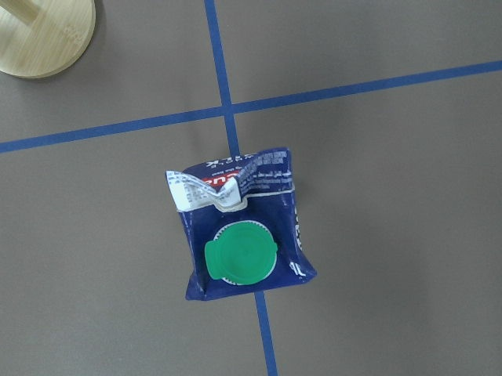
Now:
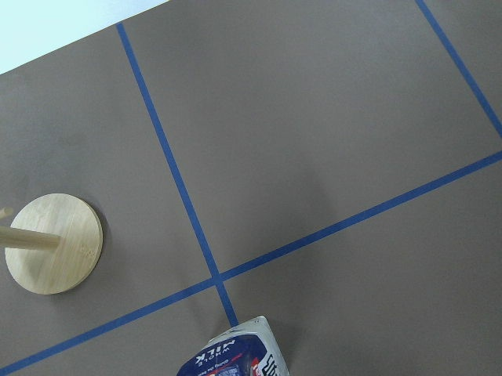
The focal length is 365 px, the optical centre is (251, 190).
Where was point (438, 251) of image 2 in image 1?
[480, 139]
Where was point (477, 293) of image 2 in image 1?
out of view
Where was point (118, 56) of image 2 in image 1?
out of view
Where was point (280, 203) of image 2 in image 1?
[323, 39]
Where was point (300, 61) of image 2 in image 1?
out of view
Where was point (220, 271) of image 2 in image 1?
[233, 101]
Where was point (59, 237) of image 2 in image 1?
[38, 7]
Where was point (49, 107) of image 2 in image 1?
out of view
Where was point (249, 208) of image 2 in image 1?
[284, 35]
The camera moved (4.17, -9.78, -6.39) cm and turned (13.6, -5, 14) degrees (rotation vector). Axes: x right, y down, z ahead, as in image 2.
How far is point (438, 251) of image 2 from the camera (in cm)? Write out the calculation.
Same point in image 1: (480, 139)
Lens distortion: small
Corrected for the turn = (480, 139) rotated by (-13.6, 5, -14) degrees = (511, 165)
Parallax in y = 165 - 251 = -86 px
Pixels from centre = 165 - 190 = -25 px
Depth = (focal length * move down - pixels from centre * move ahead) / parallax = (365 * (-9.78) - (-25) * (-6.39)) / (-86) = (-3569.7 - 159.75) / (-86) = -3729.45 / (-86) = 43.4 cm
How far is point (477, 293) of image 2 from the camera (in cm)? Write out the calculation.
Same point in image 1: out of view, so can't triangulate
Depth: about 41.8 cm
